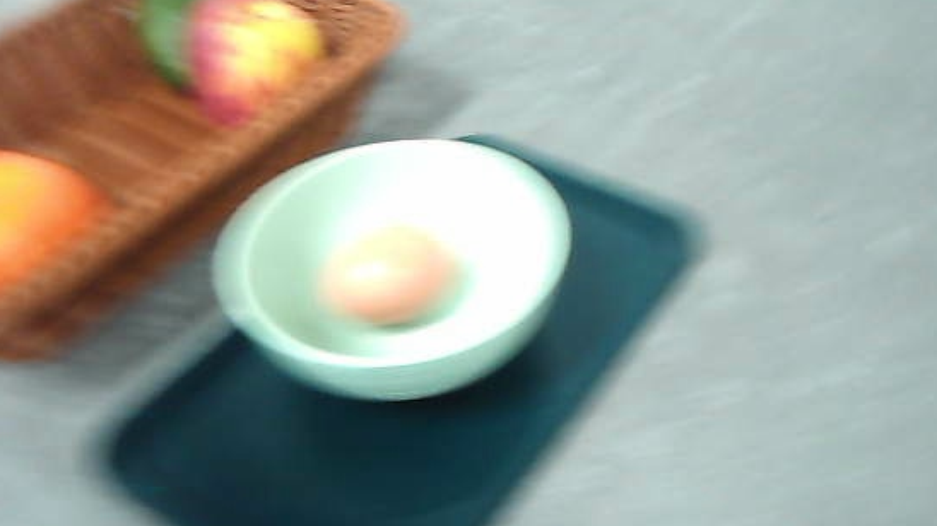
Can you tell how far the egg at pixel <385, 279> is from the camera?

Close to 34.0 centimetres.

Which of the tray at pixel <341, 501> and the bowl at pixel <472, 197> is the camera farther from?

The bowl is more distant.

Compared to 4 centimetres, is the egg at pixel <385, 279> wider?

yes

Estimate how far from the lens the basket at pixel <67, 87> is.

I'd say 44.4 centimetres.

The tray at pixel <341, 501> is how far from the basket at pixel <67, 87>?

Around 31.5 centimetres, point to point.

